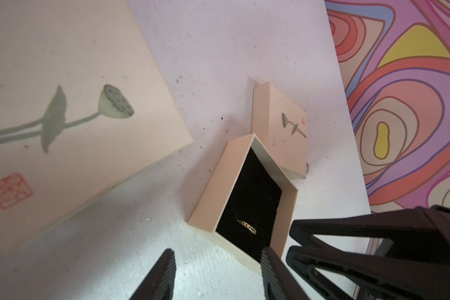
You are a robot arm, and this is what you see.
Prompt: Would the gripper have to move left or right to meet the lotus-print lift-off lid box near x=65, y=116? Answer in a sentence.
Response: The lotus-print lift-off lid box near x=65, y=116 lies to the gripper's left.

Prompt: Depth to the lotus-print lift-off lid box near x=65, y=116, please. Answer in a sentence.
Response: The depth at the lotus-print lift-off lid box near x=65, y=116 is 7.6 centimeters.

